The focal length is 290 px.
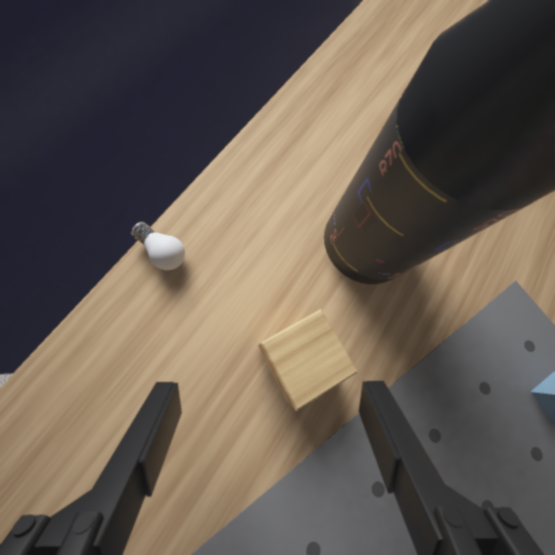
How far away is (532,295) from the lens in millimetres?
224

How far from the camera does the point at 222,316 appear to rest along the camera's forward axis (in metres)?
0.196

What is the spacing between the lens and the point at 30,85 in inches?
13.34

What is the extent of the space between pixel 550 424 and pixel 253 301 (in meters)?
0.218

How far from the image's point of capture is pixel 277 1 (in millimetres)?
635

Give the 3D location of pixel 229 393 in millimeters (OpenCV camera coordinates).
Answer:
(-30, 73, 184)

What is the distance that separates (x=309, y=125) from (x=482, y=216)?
0.586ft

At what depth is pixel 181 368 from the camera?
185 mm

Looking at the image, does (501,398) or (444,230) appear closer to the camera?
(444,230)

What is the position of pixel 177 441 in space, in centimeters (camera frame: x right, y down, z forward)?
(-5.9, 9.8, 17.4)

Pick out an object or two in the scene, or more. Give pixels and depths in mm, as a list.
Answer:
- bottle (455, 145): 92 mm
- bulb (160, 247): 182 mm
- cube (307, 360): 156 mm

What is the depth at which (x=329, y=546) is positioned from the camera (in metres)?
0.166

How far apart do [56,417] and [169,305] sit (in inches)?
3.49

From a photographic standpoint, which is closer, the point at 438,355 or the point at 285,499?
the point at 285,499

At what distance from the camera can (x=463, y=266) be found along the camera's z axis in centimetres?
22.5

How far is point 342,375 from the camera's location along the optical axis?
0.156 meters

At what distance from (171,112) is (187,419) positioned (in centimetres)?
57.5

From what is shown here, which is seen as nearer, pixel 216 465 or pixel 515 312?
pixel 216 465
